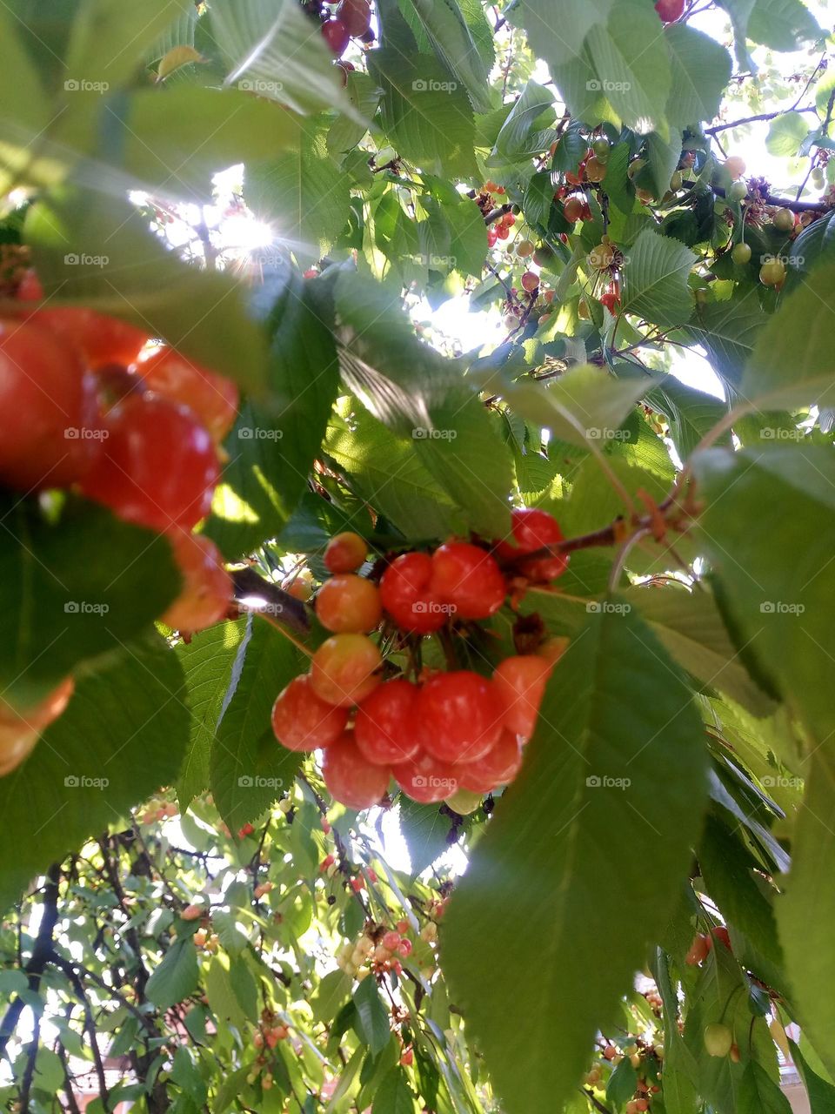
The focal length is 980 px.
more distant of the ripe red cherry @ [154, 465] / the green leaf @ [277, 428]: The green leaf
the ripe red cherry @ [154, 465] width, estimated: 2.1 cm
true width of the cluster of cherries @ [438, 702]: 8.0 cm
